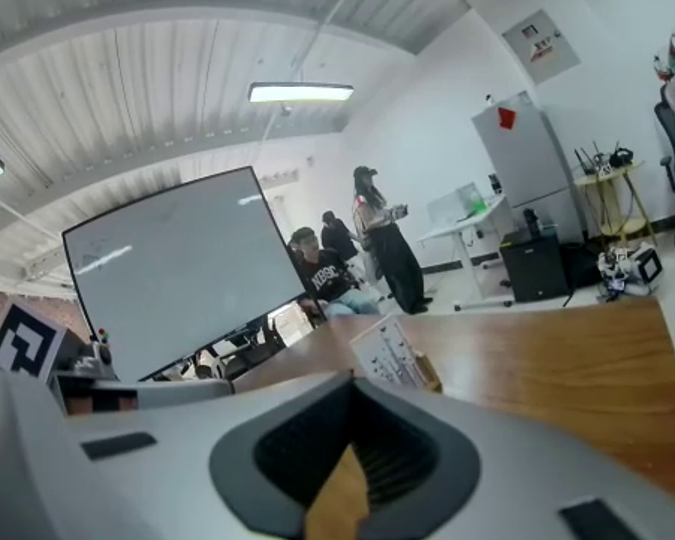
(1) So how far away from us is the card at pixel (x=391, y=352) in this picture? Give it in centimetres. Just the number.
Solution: 34
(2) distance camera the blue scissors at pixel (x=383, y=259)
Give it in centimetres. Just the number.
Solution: Can't see any blue scissors.
